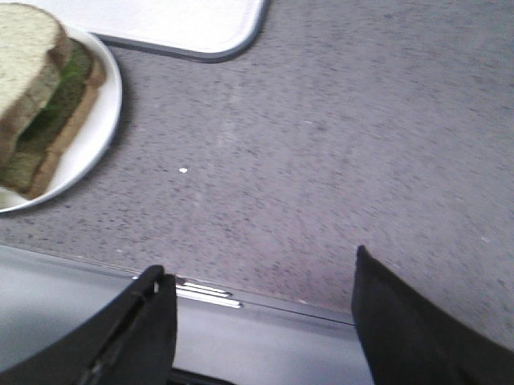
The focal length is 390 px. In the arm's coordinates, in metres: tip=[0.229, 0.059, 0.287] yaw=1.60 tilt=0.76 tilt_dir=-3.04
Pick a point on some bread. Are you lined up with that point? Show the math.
Bread: pixel (24, 56)
Where the gripper would land if lowered vertically: (281, 326)
Gap right in the picture ≈ -0.173 m
Gap up in the picture ≈ 0.180 m
Picture right, in the arm's axes = (cos(yaw), sin(yaw)) = (cos(1.60), sin(1.60)) = (-0.029, 1.000)
Picture up, in the arm's axes = (-sin(yaw), cos(yaw)) = (-1.000, -0.029)
Move = gap right * picture right + gap up * picture up = -0.173 * (-0.029, 1.000) + 0.180 * (-1.000, -0.029) = (-0.175, -0.178) m
Goal = tip + move = (0.229, 0.059) + (-0.175, -0.178) = (0.054, -0.119) m
Length of the move = sqrt((-0.175)^2 + (-0.178)^2) = 0.250 m
Lined up (within 0.02 m)? 0.250 >= 0.02, so no
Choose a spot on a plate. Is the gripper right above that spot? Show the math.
Plate: pixel (100, 120)
Where the gripper would land if lowered vertically: (281, 326)
Gap right in the picture ≈ -0.145 m
Gap up in the picture ≈ 0.165 m
Picture right, in the arm's axes = (cos(yaw), sin(yaw)) = (cos(1.60), sin(1.60)) = (-0.029, 1.000)
Picture up, in the arm's axes = (-sin(yaw), cos(yaw)) = (-1.000, -0.029)
Move = gap right * picture right + gap up * picture up = -0.145 * (-0.029, 1.000) + 0.165 * (-1.000, -0.029) = (-0.161, -0.150) m
Goal = tip + move = (0.229, 0.059) + (-0.161, -0.150) = (0.068, -0.091) m
Length of the move = sqrt((-0.161)^2 + (-0.150)^2) = 0.220 m
Lined up (within 0.02 m)? 0.220 >= 0.02, so no
